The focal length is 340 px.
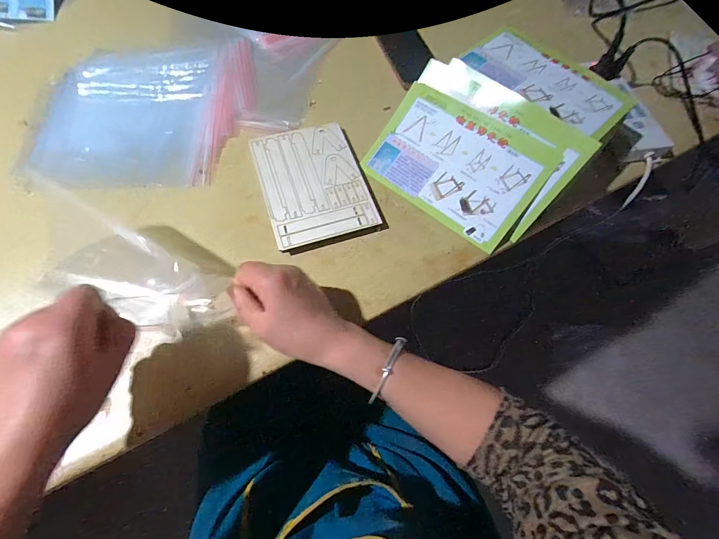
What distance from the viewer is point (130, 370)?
34.9 cm

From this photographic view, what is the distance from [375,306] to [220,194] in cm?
25.2

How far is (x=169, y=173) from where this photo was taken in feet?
1.48

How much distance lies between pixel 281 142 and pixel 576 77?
40.0 centimetres

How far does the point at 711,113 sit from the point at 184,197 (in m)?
0.82

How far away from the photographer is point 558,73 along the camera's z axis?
448 mm

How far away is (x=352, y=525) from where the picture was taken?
31.9 cm

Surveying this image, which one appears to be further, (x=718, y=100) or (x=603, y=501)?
(x=718, y=100)

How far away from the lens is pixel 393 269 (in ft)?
1.36

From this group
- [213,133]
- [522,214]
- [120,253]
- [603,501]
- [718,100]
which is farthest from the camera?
[718,100]

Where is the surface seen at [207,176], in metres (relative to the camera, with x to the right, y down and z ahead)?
(-0.203, -0.125, 0.455)

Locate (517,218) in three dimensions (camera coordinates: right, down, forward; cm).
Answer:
(20.0, -6.4, 42.8)

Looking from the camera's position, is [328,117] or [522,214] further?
[328,117]

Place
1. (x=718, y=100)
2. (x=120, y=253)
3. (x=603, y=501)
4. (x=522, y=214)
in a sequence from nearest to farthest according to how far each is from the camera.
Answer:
(x=603, y=501) < (x=120, y=253) < (x=522, y=214) < (x=718, y=100)

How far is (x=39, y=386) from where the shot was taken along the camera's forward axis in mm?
232

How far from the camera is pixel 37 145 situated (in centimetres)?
44.7

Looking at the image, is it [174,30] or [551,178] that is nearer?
[551,178]

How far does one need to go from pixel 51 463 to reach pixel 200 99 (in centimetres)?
46.9

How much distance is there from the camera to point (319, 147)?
1.551 ft

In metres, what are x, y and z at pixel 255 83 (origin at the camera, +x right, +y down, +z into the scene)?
(-0.162, -0.289, 0.529)

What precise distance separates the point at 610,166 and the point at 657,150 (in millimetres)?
62

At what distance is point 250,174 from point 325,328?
0.26 metres

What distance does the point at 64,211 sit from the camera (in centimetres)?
39.9
